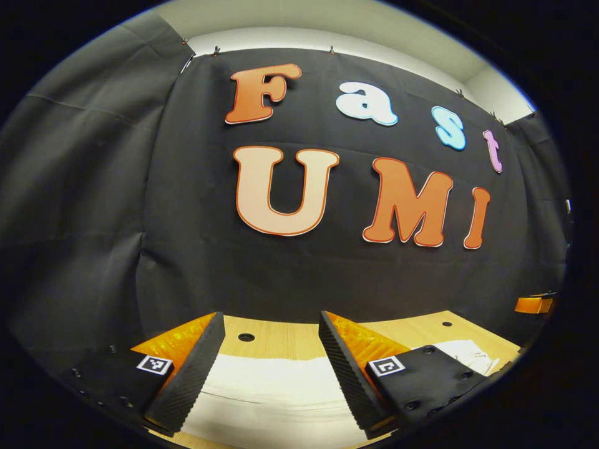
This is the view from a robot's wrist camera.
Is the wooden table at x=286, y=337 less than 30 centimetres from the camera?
no
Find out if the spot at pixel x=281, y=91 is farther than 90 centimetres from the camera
no
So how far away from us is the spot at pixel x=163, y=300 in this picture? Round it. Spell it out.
fifty-three centimetres
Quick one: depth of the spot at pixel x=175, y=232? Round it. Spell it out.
fifty-five centimetres
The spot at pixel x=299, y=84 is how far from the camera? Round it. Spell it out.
fifty-eight centimetres
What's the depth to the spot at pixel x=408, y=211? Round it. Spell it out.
sixty-three centimetres
